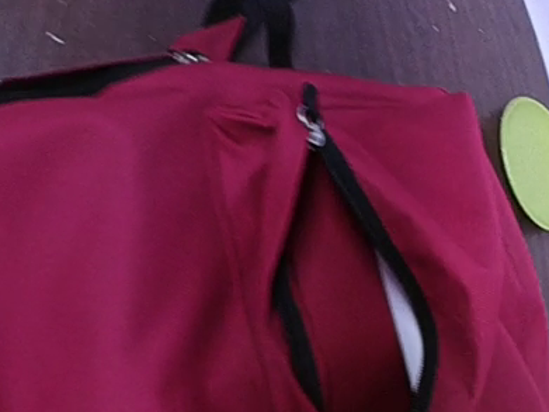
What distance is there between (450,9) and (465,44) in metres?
0.045

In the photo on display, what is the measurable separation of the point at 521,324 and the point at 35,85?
305 millimetres

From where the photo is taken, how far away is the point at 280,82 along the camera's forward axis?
0.244m

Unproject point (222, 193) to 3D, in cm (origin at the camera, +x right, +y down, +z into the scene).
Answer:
(-2.3, -0.6, 21.4)

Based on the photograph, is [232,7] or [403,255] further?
[232,7]

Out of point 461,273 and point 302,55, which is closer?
point 461,273

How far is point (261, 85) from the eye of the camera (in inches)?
9.25

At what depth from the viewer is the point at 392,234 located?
0.203 m

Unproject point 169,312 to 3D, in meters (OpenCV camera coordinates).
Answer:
(-0.042, 0.043, 0.185)

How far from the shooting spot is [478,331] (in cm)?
18.6

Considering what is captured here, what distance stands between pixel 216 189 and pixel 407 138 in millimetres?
112

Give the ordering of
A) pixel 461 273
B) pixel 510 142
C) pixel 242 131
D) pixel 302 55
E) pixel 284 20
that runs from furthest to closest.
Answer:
pixel 510 142
pixel 302 55
pixel 284 20
pixel 242 131
pixel 461 273

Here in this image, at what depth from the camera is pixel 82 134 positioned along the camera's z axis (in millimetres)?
183

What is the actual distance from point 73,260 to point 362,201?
0.123 meters

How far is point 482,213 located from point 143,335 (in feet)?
0.526

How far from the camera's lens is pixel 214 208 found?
0.210 meters

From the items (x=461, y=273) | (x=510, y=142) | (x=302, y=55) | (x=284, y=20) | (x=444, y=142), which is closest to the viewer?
(x=461, y=273)

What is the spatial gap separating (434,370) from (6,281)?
18.6 centimetres

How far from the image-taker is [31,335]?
17.2cm

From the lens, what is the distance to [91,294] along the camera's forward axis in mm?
176

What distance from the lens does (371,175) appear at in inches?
8.08

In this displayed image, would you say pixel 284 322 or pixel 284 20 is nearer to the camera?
pixel 284 322

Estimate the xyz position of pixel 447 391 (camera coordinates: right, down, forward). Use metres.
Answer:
(0.075, 0.080, 0.187)
